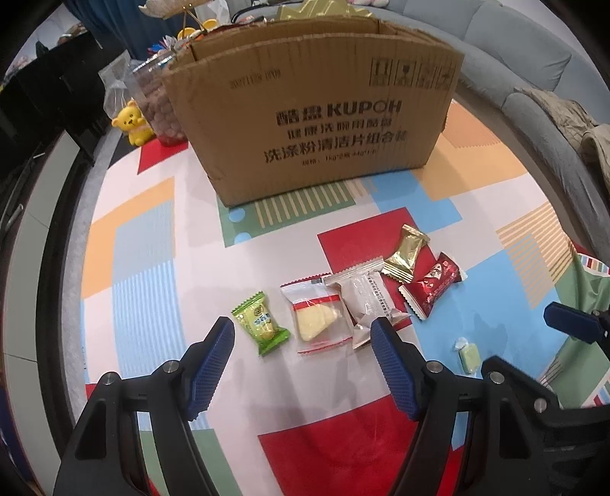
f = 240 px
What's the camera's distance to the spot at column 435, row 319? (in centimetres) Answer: Depth: 17.1 cm.
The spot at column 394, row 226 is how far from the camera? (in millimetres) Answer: I'd estimate 208 mm.
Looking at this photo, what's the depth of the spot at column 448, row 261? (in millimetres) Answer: Looks like 172 mm.
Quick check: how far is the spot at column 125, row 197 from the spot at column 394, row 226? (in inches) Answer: Estimated: 14.0 in.
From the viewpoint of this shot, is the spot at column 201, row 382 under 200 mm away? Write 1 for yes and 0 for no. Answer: 1
